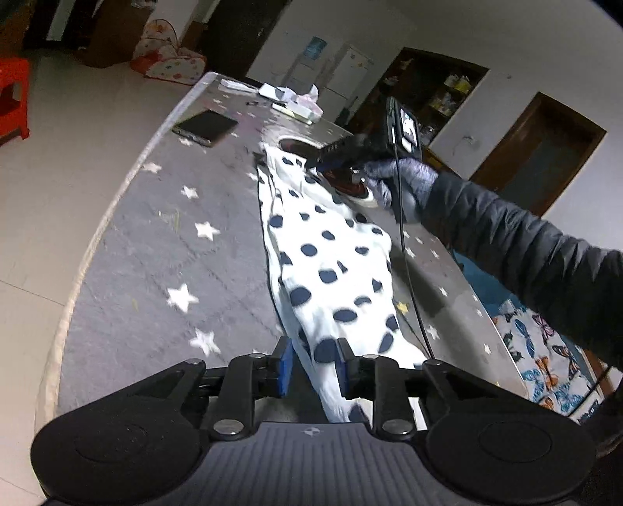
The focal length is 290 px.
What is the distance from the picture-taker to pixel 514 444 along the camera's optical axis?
0.147ft

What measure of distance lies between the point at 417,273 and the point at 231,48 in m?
4.847

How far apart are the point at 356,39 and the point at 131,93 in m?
3.693

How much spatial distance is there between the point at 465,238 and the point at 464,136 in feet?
9.692

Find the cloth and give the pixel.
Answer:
[331,273]

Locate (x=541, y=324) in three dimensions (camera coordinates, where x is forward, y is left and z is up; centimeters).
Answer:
(137.0, -141.7, -31.7)

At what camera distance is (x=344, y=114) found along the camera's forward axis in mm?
4399

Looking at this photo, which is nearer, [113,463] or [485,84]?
[113,463]

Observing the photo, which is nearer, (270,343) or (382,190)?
(270,343)

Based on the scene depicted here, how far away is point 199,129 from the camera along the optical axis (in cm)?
41.7

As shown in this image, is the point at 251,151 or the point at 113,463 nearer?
the point at 113,463

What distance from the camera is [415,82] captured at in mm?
3490

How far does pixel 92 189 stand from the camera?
1.035 m

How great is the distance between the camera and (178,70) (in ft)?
7.947

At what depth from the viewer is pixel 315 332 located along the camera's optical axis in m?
0.227

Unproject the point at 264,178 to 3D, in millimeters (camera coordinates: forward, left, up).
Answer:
(409, 72, 142)

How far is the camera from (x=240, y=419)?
0.208 feet

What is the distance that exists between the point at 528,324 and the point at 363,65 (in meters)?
4.342
